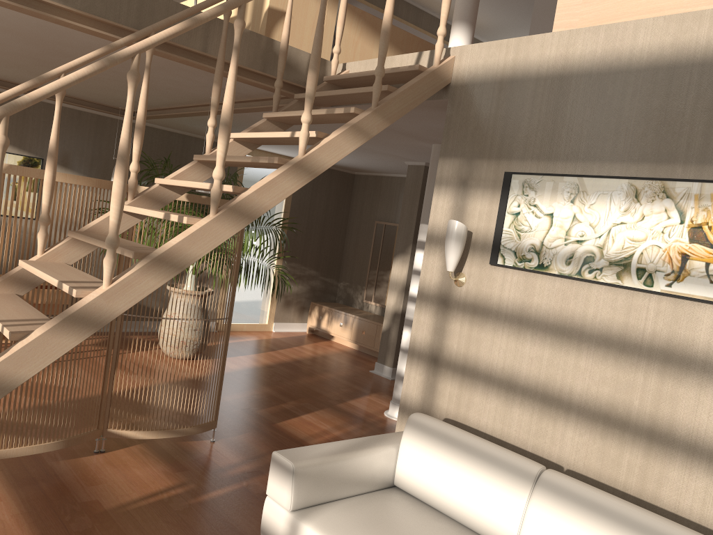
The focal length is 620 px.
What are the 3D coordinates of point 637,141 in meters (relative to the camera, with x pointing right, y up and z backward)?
(1.24, 0.56, -2.73)

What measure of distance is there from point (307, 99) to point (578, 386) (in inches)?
72.7

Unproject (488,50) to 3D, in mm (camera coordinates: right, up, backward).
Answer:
(719, 1182, -3364)

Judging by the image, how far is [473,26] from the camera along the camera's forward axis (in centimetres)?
521

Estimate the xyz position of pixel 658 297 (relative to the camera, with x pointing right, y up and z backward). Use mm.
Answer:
(1278, -125, -2614)

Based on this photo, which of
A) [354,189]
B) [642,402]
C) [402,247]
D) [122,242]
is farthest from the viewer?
[354,189]

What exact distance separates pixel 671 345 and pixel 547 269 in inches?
25.7

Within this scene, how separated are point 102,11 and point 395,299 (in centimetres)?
438

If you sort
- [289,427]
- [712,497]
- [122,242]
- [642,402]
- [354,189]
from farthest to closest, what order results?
[354,189], [289,427], [122,242], [642,402], [712,497]

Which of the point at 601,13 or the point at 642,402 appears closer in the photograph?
the point at 642,402

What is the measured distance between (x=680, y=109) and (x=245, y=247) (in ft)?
14.6

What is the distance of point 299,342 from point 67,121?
3.76 meters

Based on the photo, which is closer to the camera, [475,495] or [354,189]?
[475,495]

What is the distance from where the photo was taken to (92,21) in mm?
3275

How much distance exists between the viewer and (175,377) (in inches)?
221

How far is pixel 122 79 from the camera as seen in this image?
16.1 feet

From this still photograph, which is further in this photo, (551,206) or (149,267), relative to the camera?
(551,206)

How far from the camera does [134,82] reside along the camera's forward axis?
7.81 ft

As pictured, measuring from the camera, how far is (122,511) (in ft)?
10.2

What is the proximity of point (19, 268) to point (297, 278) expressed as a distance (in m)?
5.73

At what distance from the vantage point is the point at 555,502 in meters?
2.40

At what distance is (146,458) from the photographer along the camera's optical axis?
378cm

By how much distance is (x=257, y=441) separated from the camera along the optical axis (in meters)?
4.36
